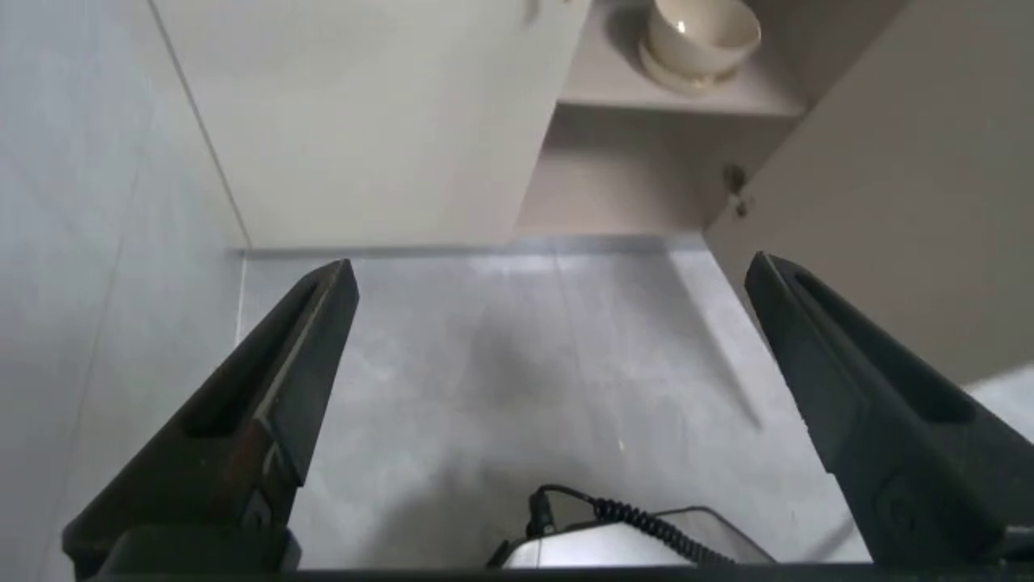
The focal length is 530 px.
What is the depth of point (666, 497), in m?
0.827
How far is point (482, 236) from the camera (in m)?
0.846
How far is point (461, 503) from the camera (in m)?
0.759
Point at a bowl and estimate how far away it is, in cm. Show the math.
Position in the image: (713, 49)
Edges: (647, 39), (760, 39)
Size in pixels = 760 − 647 = 113 px
Actual size ≈ 14.0 cm
Distance from the camera = focal length × actual size / size in pixels = 530 × 14.0 / 113 = 65.7 cm
